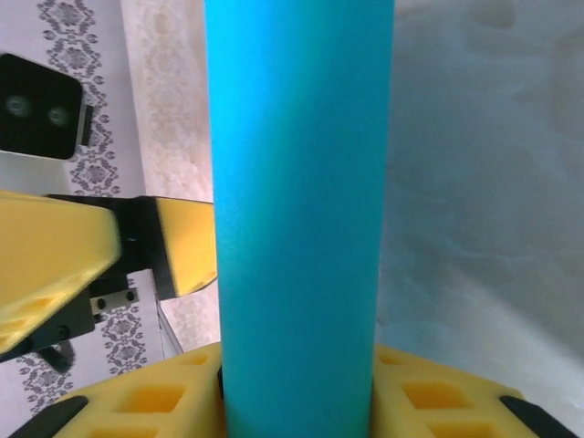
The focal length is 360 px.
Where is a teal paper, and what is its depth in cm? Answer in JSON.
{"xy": [298, 67], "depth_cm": 5.3}
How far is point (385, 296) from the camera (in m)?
0.14
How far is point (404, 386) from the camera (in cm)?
6.9
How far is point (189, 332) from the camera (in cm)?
48.6
